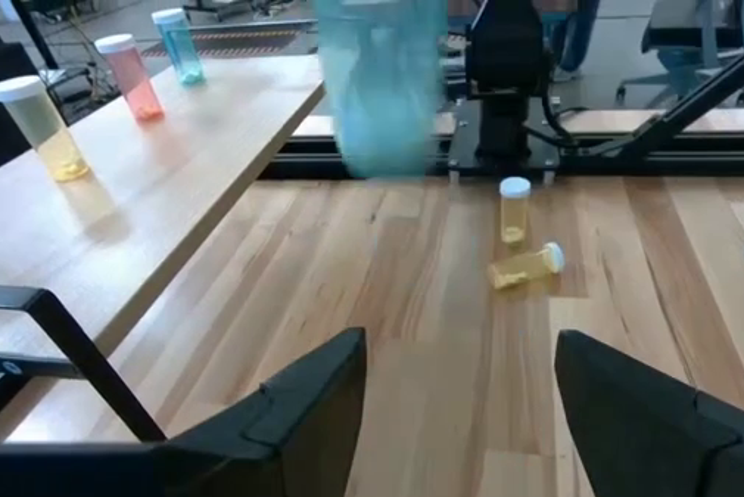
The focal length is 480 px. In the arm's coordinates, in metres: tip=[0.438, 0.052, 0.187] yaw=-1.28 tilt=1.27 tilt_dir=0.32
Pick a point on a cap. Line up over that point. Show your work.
Cap: at (22, 87)
Spot straight below the gripper: below the image
Offset right in the image ≈ -0.250 m
Offset up in the image ≈ 0.215 m
Image right, in the arm's axes = (cos(yaw), sin(yaw)) = (cos(-1.28), sin(-1.28)) = (0.287, -0.958)
Image up, in the arm's axes = (-sin(yaw), cos(yaw)) = (0.958, 0.287)
Move = offset right * image right + offset up * image up = -0.250 * (0.287, -0.958) + 0.215 * (0.958, 0.287) = (0.134, 0.301) m
New position = tip + move = (0.438, 0.052) + (0.134, 0.301) = (0.572, 0.353) m
Length of the move = sqrt(0.134^2 + 0.301^2) = 0.329 m
Already lined up (within 0.02 m)? 0.329 >= 0.02, so no
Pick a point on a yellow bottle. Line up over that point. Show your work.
Yellow bottle: at (528, 266)
Spot straight below the gripper: below the image
Offset right in the image ≈ 0.060 m
Offset up in the image ≈ 0.252 m
Image right, in the arm's axes = (cos(yaw), sin(yaw)) = (cos(-1.28), sin(-1.28)) = (0.287, -0.958)
Image up, in the arm's axes = (-sin(yaw), cos(yaw)) = (0.958, 0.287)
Move = offset right * image right + offset up * image up = 0.060 * (0.287, -0.958) + 0.252 * (0.958, 0.287) = (0.259, 0.015) m
New position = tip + move = (0.438, 0.052) + (0.259, 0.015) = (0.697, 0.067) m
Length of the move = sqrt(0.259^2 + 0.015^2) = 0.259 m
Already lined up (within 0.02 m)? 0.259 >= 0.02, so no
